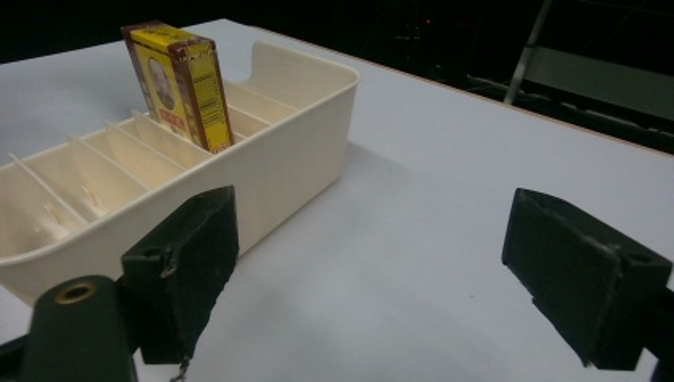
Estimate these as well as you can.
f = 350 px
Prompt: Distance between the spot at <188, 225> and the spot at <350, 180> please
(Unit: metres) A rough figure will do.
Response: 0.24

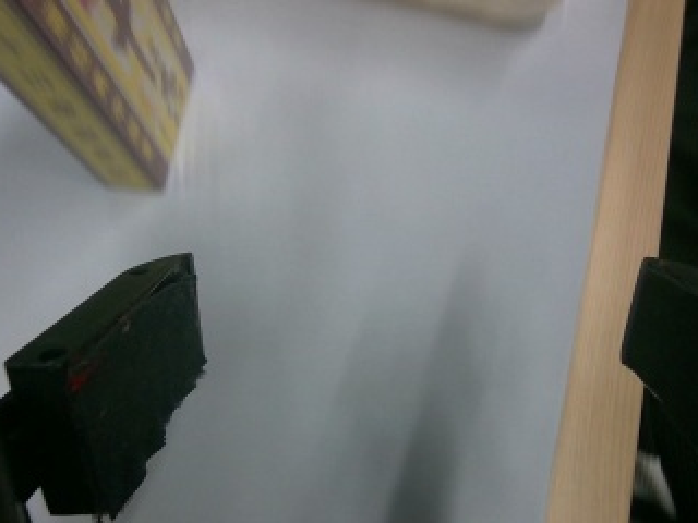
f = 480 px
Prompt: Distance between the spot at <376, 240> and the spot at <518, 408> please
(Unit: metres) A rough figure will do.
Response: 0.07

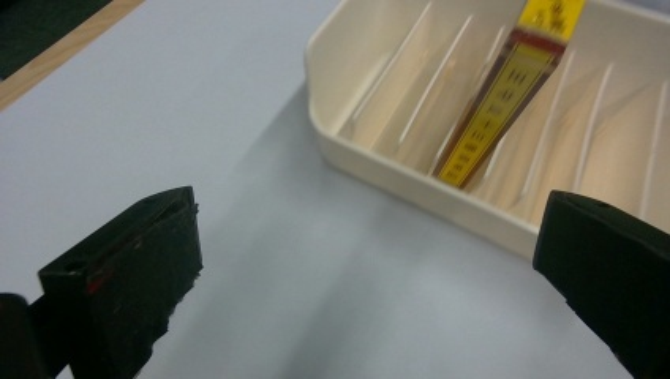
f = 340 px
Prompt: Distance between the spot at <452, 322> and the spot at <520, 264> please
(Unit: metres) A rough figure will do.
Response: 0.06

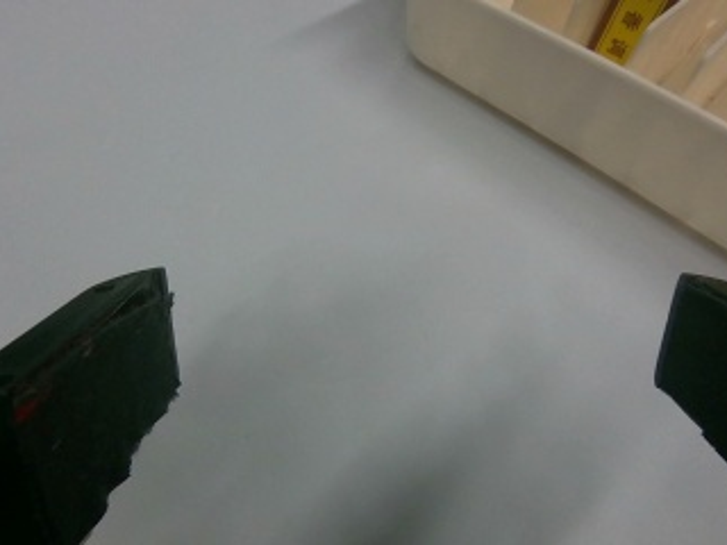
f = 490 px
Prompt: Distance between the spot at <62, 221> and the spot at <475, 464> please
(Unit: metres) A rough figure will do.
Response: 0.18

